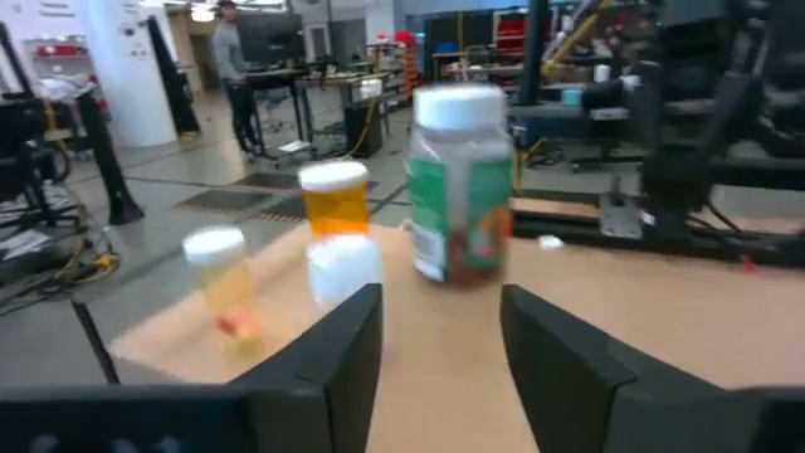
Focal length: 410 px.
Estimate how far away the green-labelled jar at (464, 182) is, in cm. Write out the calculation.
True size ≈ 6.1 cm
Edges: (408, 182), (512, 182)
Size in pixels = 512 - 408 = 104 px
Distance = focal length × true size / size in pixels = 410 × 6.1 / 104 = 24.0 cm
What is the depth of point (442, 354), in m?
0.20
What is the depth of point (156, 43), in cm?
392.5
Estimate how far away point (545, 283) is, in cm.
25.4
